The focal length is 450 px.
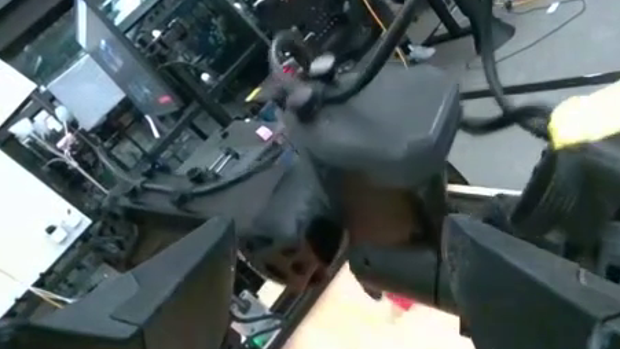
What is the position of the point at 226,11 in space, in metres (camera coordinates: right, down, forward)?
(-0.709, -1.376, 3.692)

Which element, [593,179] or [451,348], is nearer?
[593,179]

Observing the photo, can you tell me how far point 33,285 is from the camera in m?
2.757

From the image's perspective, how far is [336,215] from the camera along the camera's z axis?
23.7 centimetres

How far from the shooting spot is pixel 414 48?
3540mm

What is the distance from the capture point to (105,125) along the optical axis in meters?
3.186

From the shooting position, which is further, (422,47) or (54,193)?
(422,47)

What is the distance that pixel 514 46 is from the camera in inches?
104.44

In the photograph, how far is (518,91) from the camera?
2.311 metres

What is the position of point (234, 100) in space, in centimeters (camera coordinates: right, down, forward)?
(-63.1, -61.4, 368.6)

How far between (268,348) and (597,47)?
219.9 cm

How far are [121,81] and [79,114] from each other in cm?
190.7

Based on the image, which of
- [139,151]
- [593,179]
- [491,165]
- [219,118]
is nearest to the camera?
[593,179]

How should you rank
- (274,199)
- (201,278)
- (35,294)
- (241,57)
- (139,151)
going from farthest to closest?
(241,57) > (139,151) > (35,294) > (274,199) > (201,278)

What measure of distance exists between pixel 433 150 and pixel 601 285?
112 millimetres

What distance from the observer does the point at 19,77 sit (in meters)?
3.009

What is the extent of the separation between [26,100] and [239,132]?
2.511m

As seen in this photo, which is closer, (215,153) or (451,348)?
(451,348)

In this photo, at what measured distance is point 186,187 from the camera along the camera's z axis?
0.362 meters

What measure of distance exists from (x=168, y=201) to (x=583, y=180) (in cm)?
28.6

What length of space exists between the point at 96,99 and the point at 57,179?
0.604 metres

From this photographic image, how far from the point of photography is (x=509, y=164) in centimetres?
195.9

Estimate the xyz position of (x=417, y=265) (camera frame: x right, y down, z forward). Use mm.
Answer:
(54, 46, 227)
